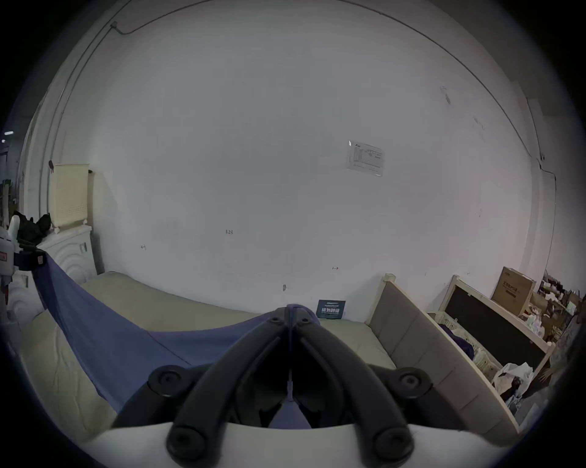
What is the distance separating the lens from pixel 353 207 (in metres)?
0.895

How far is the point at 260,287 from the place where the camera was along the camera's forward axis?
96.6 centimetres

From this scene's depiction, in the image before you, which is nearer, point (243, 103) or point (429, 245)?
point (243, 103)

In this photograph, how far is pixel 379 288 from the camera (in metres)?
0.979

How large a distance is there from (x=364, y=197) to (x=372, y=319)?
2.425 feet

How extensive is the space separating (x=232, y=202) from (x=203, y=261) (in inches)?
15.30

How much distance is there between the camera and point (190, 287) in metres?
0.943

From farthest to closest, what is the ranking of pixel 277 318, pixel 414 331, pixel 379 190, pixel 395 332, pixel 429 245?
1. pixel 429 245
2. pixel 379 190
3. pixel 395 332
4. pixel 414 331
5. pixel 277 318

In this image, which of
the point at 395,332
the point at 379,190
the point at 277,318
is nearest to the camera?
the point at 277,318

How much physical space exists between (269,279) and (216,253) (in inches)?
13.19

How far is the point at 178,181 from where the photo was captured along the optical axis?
809 millimetres

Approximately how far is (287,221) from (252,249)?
9.50 inches

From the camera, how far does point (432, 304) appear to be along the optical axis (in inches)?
43.45

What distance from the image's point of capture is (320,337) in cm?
7.4

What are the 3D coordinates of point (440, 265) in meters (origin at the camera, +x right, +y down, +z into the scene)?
(1.152, 0.246, 1.020)

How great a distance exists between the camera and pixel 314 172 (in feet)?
2.774

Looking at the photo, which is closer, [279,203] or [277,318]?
[277,318]

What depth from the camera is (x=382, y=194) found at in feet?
2.909

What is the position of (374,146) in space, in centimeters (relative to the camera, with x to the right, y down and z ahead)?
(45.7, -49.3, 82.4)

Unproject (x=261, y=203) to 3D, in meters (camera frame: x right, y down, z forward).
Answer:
(-0.161, -0.159, 0.867)

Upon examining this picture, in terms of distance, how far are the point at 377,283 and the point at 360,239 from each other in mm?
336

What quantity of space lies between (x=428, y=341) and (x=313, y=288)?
0.682 metres

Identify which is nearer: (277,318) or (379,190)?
(277,318)
